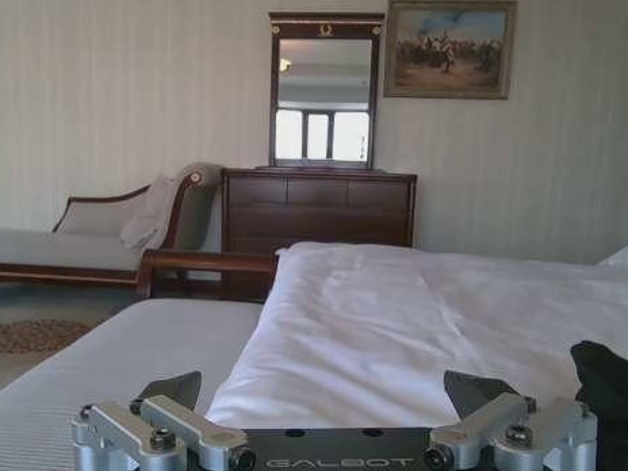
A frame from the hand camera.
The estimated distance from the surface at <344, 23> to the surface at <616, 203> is 212 cm.
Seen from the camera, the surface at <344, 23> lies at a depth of 347 cm.
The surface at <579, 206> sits 358 cm from the camera.
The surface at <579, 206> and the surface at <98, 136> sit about 328 cm from each other.
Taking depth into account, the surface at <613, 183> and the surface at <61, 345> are 345 cm apart.
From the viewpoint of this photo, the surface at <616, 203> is 356 cm away.
